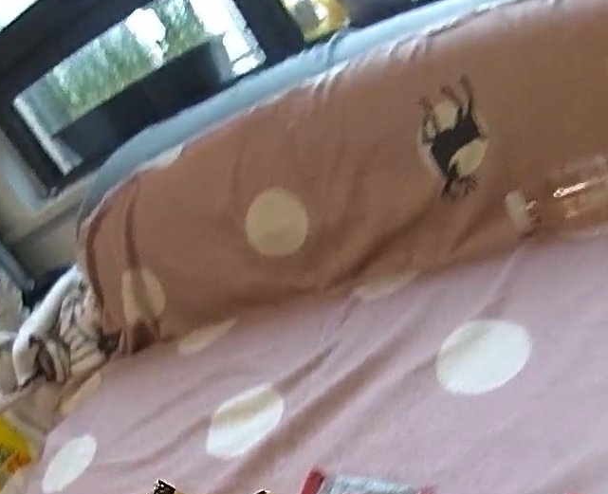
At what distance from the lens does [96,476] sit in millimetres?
459

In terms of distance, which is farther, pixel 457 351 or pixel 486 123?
pixel 486 123

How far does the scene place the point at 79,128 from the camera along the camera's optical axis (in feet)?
4.350

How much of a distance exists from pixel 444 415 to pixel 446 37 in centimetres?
36.4

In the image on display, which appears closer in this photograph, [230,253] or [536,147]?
[536,147]

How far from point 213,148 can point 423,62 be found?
23.0cm

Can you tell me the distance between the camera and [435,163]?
540 mm

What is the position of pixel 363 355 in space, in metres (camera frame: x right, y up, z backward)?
(0.045, -0.081, -0.436)

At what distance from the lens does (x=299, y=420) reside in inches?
15.82

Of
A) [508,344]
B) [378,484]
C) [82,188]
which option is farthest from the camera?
[82,188]

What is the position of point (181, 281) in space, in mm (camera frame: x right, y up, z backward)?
(-135, -36, -644)

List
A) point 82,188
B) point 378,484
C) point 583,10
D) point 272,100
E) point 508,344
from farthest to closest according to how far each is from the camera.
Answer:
point 82,188 > point 272,100 > point 583,10 > point 508,344 > point 378,484

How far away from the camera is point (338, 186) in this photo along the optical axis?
57.5 centimetres

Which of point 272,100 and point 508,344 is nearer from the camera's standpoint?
point 508,344

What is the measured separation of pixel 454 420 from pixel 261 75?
0.501 m

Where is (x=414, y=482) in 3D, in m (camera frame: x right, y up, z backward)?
(0.067, -0.134, -0.318)

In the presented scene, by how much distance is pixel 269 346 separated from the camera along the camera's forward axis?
518mm

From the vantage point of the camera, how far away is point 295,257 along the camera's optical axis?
604mm

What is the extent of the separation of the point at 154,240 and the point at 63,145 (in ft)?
2.797

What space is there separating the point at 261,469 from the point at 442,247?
0.283m

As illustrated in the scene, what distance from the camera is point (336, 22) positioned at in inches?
47.27

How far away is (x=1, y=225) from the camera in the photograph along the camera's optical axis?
4.058 feet

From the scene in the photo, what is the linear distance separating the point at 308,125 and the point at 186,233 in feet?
0.581
